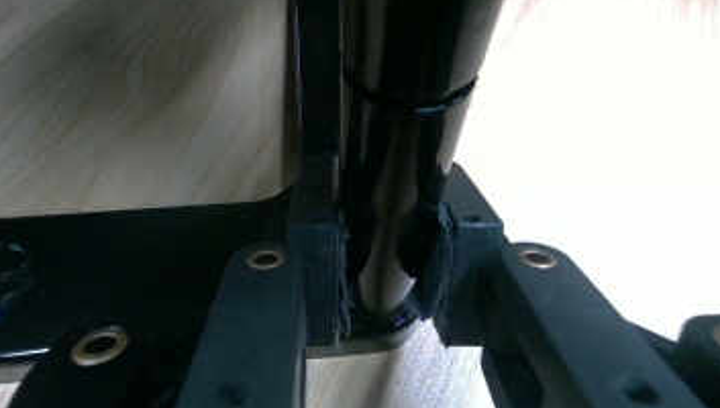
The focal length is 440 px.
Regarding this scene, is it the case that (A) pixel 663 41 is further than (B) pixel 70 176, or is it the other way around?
(A) pixel 663 41

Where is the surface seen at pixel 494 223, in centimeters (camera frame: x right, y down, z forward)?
(2.4, 0.3, 8.0)

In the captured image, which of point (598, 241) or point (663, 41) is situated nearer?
point (598, 241)

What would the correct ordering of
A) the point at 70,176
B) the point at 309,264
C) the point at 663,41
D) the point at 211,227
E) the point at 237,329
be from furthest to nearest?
the point at 663,41 > the point at 70,176 > the point at 211,227 > the point at 309,264 > the point at 237,329

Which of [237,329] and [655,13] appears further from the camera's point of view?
[655,13]

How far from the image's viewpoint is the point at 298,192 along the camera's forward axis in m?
0.09

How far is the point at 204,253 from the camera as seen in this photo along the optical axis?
0.10m

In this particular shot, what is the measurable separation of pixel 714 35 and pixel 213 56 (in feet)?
0.66

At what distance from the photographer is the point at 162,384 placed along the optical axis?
6.1cm

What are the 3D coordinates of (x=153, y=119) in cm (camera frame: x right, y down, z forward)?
(-7.1, -2.9, 14.9)

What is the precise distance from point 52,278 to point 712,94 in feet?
0.71

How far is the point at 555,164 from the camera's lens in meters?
0.14

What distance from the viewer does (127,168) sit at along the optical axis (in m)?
0.14

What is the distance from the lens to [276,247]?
7.8cm

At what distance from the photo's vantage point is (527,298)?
67 mm

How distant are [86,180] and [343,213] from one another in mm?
96

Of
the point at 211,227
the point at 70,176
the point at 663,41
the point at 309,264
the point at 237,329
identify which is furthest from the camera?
the point at 663,41

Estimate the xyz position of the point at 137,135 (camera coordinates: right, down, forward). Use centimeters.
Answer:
(-7.4, -2.3, 14.5)

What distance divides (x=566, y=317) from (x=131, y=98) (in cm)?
15.2

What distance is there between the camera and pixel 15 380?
9.0 centimetres

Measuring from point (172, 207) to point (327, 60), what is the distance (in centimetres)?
7.4

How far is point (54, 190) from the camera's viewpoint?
0.13 meters
